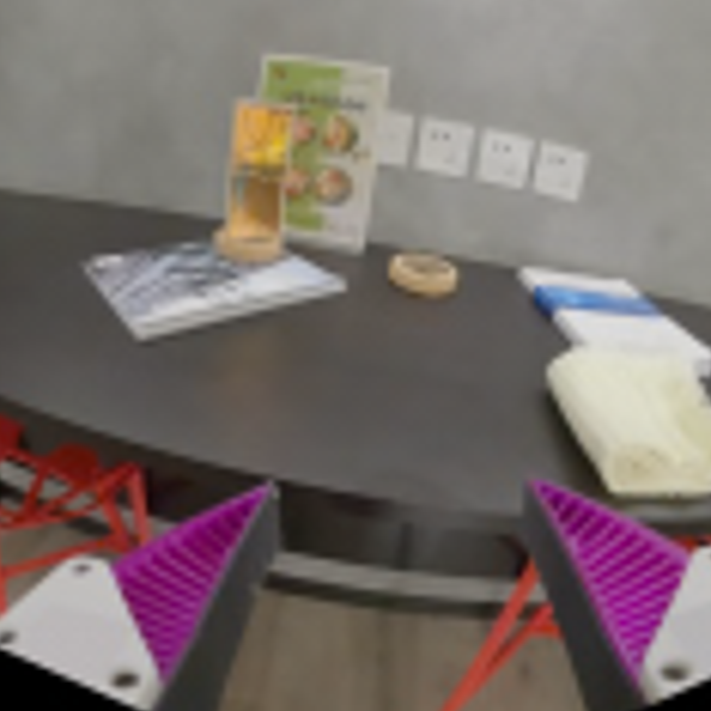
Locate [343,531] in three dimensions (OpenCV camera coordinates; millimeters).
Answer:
(-35, 444, 1285)

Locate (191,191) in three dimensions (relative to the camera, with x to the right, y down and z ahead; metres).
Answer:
(-0.307, -0.294, 0.917)

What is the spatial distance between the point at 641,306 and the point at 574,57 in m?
0.435

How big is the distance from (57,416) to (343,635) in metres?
1.150

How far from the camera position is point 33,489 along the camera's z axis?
659mm

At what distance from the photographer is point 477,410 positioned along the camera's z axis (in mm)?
516

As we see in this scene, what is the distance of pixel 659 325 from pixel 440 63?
0.549 meters

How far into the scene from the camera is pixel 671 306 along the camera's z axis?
86.2cm

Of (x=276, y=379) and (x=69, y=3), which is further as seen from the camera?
(x=69, y=3)

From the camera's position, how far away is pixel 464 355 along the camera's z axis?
2.018ft

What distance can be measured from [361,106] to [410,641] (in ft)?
4.255

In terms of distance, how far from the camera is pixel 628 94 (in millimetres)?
746

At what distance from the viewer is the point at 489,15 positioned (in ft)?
2.357

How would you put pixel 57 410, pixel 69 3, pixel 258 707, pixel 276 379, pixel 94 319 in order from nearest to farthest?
1. pixel 57 410
2. pixel 276 379
3. pixel 94 319
4. pixel 69 3
5. pixel 258 707

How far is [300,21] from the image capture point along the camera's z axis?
0.758 meters

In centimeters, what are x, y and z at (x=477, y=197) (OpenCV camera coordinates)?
(20.7, -26.8, 86.5)

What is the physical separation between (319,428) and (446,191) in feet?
1.837

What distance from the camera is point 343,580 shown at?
1.354 meters

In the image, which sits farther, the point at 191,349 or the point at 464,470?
the point at 191,349

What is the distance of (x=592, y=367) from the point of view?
50.4 cm

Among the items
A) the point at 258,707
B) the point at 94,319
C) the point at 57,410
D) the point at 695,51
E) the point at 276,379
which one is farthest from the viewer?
the point at 258,707

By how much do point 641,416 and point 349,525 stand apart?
94.3 cm

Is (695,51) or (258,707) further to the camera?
(258,707)
